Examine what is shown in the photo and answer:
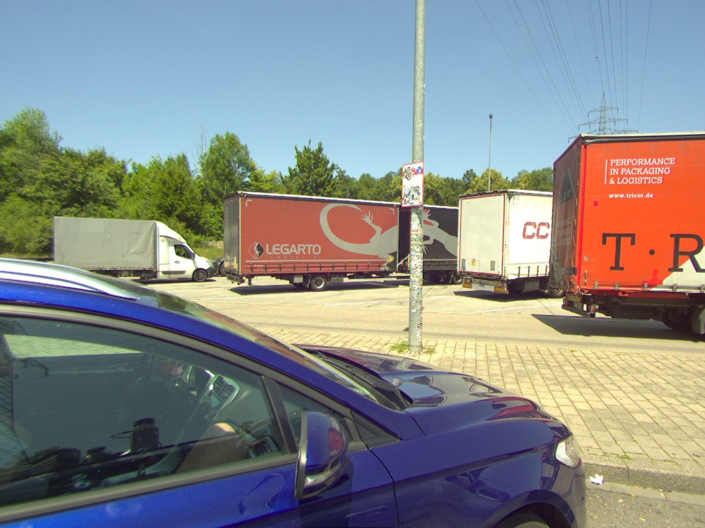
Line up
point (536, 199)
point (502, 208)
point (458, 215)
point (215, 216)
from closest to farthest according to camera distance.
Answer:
point (536, 199) → point (502, 208) → point (458, 215) → point (215, 216)

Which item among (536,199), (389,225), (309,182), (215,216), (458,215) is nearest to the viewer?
(536,199)

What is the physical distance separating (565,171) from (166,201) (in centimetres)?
3460

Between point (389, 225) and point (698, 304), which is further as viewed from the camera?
point (389, 225)

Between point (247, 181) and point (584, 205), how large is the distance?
36943 millimetres

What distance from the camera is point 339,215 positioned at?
1955 centimetres

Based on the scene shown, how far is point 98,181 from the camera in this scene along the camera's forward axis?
3927cm

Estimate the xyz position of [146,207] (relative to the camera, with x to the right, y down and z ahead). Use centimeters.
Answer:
(-1789, -466, 3794)

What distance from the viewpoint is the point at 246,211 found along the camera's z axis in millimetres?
17482

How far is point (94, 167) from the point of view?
3936cm

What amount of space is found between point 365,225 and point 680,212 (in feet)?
43.3

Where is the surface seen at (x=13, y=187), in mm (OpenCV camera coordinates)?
(-33131, -7179, 42988)

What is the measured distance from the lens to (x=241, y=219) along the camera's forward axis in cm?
1741

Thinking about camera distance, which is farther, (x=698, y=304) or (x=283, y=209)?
(x=283, y=209)

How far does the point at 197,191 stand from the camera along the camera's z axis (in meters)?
43.8

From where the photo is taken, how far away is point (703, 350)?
7.34 metres

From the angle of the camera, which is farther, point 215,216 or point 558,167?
point 215,216

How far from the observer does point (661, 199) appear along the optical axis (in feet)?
28.1

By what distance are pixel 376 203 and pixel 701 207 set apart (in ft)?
44.0

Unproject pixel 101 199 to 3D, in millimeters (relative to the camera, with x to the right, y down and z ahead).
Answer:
(-21965, -5426, 38317)

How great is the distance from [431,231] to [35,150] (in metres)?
41.1

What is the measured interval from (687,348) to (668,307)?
1.91 metres

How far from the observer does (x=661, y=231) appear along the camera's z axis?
8601 mm
